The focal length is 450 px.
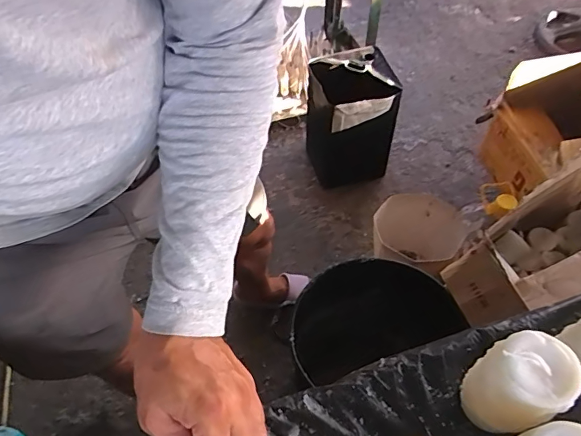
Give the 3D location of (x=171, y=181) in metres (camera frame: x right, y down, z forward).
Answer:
(-0.096, -0.028, 0.355)

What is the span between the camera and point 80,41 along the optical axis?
0.846 ft

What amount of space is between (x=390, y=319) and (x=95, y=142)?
0.72 metres

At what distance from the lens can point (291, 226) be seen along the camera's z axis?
1.37 m

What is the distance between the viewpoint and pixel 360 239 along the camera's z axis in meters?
1.36

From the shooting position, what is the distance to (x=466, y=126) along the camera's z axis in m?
1.61

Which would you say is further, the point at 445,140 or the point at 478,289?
the point at 445,140

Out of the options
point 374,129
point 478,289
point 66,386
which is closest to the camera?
point 478,289

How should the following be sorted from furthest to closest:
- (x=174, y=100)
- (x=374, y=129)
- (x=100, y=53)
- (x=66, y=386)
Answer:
1. (x=374, y=129)
2. (x=66, y=386)
3. (x=174, y=100)
4. (x=100, y=53)

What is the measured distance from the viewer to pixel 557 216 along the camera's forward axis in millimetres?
1013

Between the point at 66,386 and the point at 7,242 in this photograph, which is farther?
the point at 66,386

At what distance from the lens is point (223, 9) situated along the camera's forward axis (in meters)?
0.31

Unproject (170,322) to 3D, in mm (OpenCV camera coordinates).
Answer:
(-89, 78, 324)

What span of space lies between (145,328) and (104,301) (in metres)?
0.27

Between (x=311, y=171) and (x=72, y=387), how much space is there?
945mm

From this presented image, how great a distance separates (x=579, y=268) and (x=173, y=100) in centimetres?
81.4

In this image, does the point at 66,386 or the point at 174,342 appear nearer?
the point at 174,342

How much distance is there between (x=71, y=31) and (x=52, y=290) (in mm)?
318

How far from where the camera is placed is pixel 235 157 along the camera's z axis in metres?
0.35

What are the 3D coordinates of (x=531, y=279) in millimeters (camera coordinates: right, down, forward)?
(435, 115, 843)

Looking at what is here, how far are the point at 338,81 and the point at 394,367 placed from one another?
101.3 centimetres

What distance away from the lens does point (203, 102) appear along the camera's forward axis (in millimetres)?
347

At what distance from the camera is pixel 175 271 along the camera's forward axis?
1.101 feet
